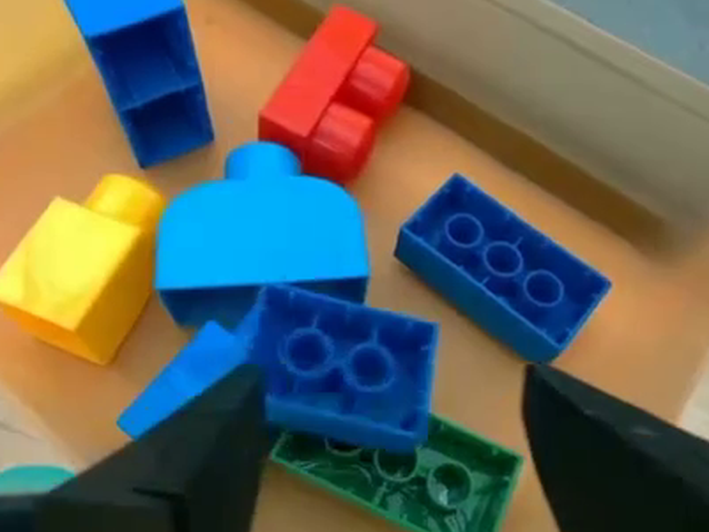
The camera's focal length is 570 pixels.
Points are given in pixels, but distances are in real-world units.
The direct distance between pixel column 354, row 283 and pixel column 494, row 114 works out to 4 inches.
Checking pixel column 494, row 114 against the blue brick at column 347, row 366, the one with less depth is the blue brick at column 347, row 366.
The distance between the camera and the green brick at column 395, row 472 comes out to 6 inches.
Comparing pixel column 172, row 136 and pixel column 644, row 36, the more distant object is pixel column 644, row 36.
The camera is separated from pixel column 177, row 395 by 6 inches.
